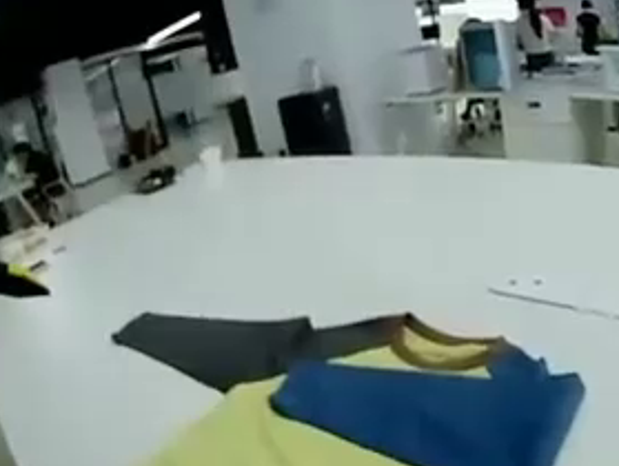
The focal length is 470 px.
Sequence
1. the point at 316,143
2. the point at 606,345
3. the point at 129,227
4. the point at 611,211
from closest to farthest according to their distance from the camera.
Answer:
the point at 606,345, the point at 611,211, the point at 129,227, the point at 316,143

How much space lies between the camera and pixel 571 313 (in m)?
0.488

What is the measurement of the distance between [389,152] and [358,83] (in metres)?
0.539

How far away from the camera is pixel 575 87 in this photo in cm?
213.2

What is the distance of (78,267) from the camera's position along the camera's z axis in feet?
3.618

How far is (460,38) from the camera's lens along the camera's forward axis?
7.934 feet

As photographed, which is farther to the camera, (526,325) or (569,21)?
(569,21)

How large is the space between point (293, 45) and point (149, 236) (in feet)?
7.670

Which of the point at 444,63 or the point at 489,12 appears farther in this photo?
the point at 489,12

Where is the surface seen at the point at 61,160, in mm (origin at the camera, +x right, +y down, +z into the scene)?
(-3244, -1003, 5510)

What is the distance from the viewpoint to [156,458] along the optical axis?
1.390 ft

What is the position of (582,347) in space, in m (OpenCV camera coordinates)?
(0.291, 0.117, 0.430)

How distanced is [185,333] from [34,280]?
0.972ft

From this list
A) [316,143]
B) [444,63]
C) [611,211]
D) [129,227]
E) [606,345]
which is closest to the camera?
[606,345]

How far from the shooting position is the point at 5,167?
16.290 ft

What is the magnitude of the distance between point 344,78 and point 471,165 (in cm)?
201.0

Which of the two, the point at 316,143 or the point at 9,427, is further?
the point at 316,143

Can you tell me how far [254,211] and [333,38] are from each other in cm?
211.7

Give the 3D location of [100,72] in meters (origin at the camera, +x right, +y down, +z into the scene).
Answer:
(-2.834, -2.236, 5.714)

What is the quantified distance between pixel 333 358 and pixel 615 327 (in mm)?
332

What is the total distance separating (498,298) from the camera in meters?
0.560

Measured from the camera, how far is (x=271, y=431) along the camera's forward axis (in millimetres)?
431

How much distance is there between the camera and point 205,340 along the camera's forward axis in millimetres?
632
